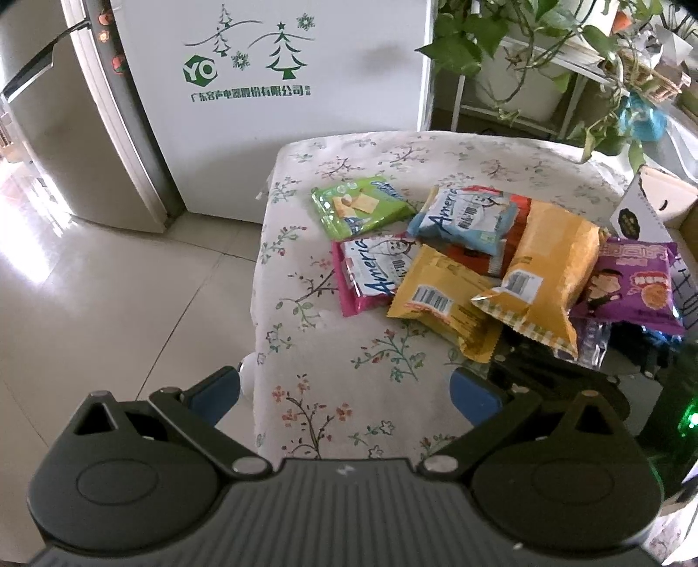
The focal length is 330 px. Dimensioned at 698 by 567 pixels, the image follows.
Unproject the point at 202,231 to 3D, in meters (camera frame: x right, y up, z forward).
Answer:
(-0.332, 0.143, 0.698)

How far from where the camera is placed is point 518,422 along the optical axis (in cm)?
7.1

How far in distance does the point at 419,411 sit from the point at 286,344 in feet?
0.33

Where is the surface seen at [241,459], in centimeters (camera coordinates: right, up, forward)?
(-2.2, -3.6, 6.1)

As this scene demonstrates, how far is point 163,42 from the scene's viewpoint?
1.091 ft

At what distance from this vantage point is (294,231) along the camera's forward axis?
290 mm

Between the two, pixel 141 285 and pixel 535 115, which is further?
pixel 141 285

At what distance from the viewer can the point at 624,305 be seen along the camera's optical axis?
154 mm

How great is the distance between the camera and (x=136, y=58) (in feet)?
1.18

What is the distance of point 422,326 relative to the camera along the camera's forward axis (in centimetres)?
22.9

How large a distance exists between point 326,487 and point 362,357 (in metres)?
0.17

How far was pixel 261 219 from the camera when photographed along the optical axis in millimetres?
653

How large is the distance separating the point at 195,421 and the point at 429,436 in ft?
0.51

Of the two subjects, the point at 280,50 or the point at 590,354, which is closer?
the point at 590,354

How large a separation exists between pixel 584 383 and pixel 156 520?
0.18m

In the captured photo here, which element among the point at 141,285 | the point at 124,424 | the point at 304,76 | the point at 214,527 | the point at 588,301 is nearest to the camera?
the point at 214,527

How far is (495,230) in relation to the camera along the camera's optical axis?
0.737ft

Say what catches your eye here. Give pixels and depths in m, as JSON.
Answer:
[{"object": "floral tablecloth", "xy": [349, 349], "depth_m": 0.221}, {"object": "big orange bag", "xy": [545, 279], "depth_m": 0.166}, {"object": "green cracker packet", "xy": [358, 210], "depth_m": 0.286}, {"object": "white fridge", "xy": [279, 87], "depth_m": 0.385}, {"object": "pale blue packet", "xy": [463, 218], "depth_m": 0.239}, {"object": "pink packet", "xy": [371, 271], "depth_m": 0.242}]
